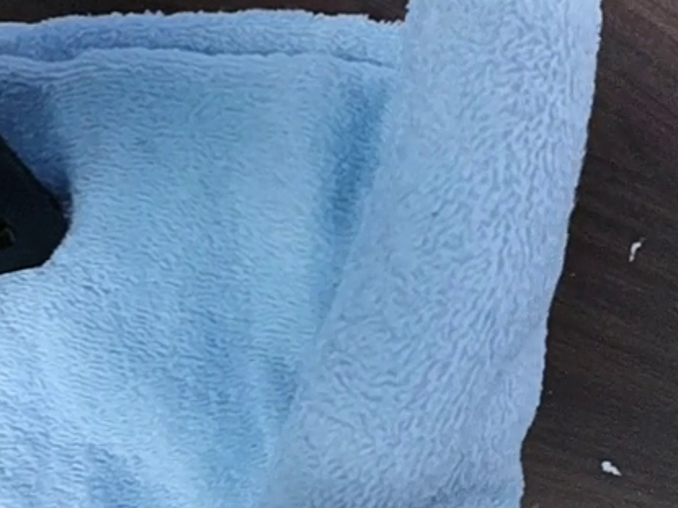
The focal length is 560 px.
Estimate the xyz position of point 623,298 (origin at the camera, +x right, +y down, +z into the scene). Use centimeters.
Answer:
(8.6, 1.4, 15.3)

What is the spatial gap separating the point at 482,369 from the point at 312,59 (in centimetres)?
8.2

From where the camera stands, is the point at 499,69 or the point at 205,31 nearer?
the point at 499,69

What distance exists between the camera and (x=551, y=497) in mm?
151

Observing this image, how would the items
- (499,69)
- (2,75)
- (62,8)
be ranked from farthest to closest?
1. (62,8)
2. (2,75)
3. (499,69)

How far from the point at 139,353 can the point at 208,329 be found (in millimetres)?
18

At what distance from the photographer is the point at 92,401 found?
0.404 feet

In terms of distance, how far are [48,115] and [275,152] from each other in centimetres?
5.7

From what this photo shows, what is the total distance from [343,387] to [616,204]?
0.374 feet

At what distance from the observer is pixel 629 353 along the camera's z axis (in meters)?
0.154

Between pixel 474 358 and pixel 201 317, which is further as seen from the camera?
pixel 201 317

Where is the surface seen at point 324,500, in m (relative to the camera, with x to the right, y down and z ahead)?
(-0.002, 0.038, 0.080)

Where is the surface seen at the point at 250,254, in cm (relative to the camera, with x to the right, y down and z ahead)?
(-2.1, 0.0, 13.0)

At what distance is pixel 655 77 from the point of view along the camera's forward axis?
15.5 cm

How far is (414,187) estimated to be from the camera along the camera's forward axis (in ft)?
0.276

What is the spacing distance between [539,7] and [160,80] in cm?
8.5

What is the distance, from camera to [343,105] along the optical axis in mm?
126

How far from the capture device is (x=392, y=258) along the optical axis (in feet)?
0.276

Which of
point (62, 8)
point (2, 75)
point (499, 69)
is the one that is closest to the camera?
point (499, 69)

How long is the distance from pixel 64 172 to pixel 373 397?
3.67 inches

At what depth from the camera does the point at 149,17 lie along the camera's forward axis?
0.127 meters

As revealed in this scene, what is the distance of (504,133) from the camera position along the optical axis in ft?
0.267
